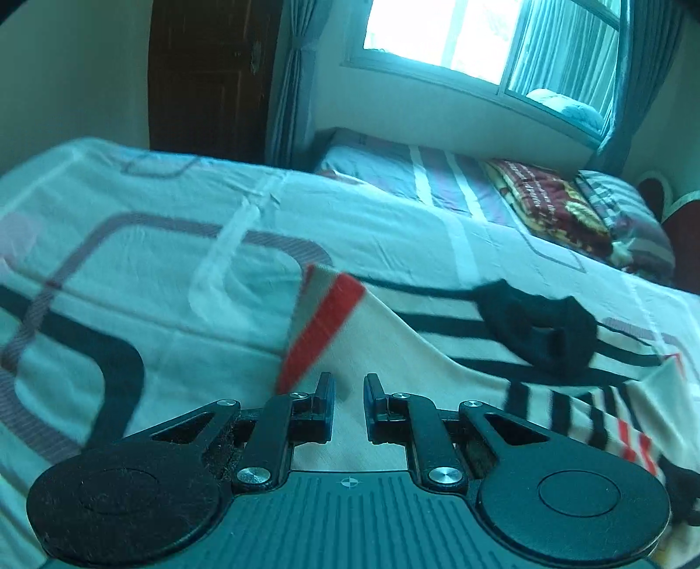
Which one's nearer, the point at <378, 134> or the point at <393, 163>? point at <393, 163>
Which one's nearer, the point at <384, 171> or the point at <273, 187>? point at <273, 187>
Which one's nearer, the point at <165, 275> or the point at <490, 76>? point at <165, 275>
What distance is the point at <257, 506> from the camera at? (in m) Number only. 0.05
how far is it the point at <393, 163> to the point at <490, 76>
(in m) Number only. 0.93
